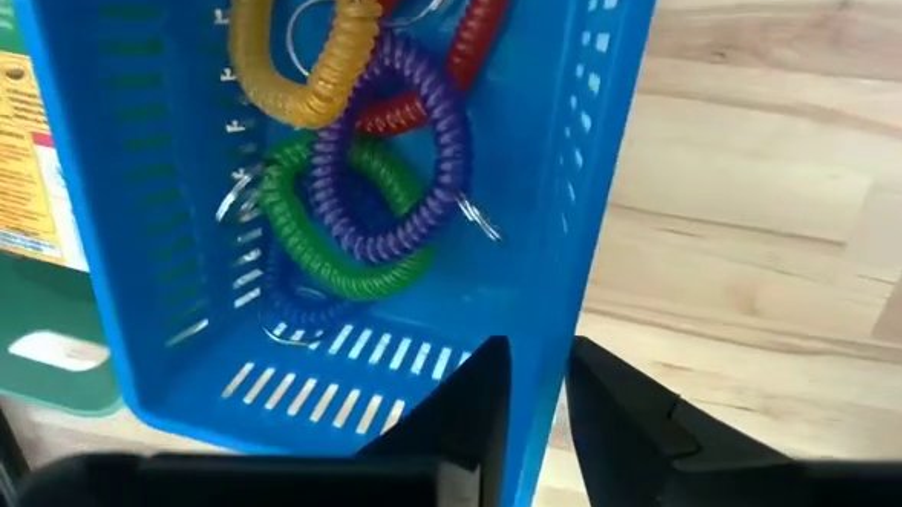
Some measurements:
what sideways move puts the gripper in line with the green coil? A rough figure will do. Say it as you would aloud.
Answer:
Six centimetres to the left
What's the forward offset of the green coil from the fingertips along the tool axis? A rough figure will do. Say it as you would aloud.
Answer:
Seven centimetres
